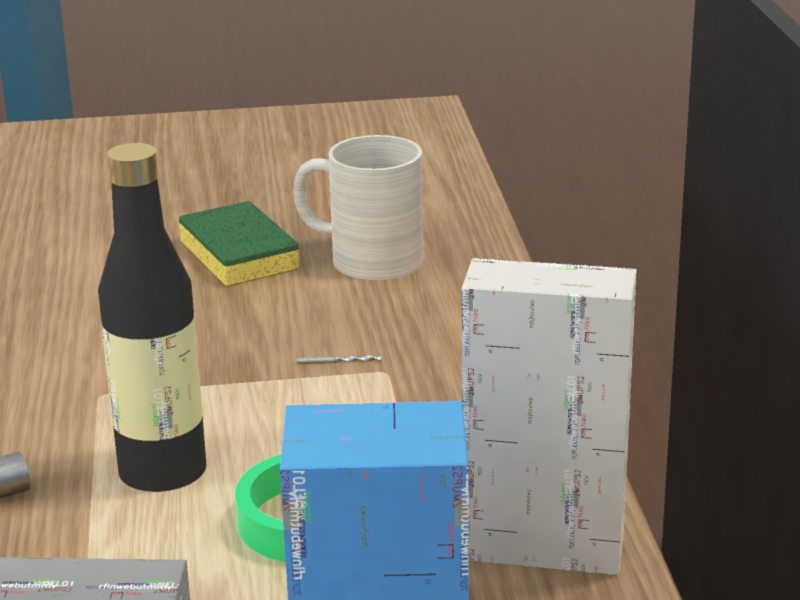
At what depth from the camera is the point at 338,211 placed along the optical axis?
1398 millimetres

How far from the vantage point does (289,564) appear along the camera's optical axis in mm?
874

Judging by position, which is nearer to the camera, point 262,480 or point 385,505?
point 385,505

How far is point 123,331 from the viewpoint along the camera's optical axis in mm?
1077

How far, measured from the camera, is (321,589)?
0.882 m

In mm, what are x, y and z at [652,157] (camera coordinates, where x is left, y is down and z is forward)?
(-486, -274, 3265)

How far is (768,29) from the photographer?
156.7 cm

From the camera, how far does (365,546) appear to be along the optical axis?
870mm

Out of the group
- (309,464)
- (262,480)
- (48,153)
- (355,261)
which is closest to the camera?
(309,464)

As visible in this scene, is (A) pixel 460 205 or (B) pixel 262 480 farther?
(A) pixel 460 205

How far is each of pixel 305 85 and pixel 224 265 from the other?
231.7 cm

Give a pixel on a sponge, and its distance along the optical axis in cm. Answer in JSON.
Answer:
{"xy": [239, 243], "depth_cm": 141.9}

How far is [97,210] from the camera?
1548 millimetres

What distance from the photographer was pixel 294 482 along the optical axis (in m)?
0.852

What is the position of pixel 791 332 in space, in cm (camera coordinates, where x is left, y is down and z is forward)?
(-36.1, 3.0, 156.4)

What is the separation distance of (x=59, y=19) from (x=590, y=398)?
202.3cm

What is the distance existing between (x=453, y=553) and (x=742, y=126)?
2.960ft

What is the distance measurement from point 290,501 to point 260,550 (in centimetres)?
21.5
